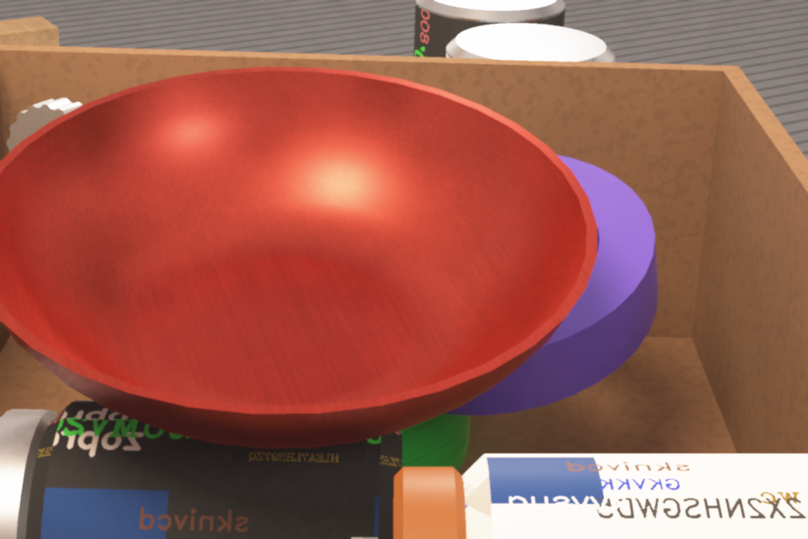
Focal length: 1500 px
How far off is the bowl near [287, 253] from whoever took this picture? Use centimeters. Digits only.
47.2

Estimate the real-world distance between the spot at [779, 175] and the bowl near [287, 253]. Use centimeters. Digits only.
16.7

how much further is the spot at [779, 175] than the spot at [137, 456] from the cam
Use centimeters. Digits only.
10.1

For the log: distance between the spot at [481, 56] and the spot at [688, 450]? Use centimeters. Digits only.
19.2

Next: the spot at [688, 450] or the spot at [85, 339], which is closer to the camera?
spot at [85, 339]

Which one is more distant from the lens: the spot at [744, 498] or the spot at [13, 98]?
spot at [13, 98]

